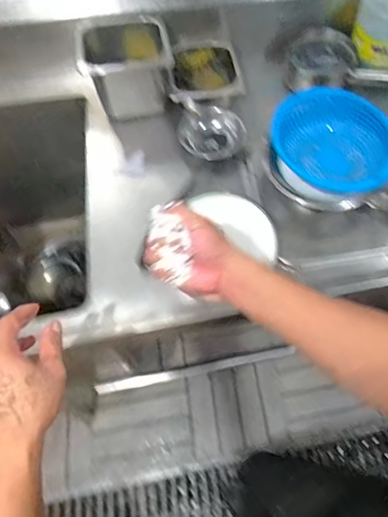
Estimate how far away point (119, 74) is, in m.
0.824
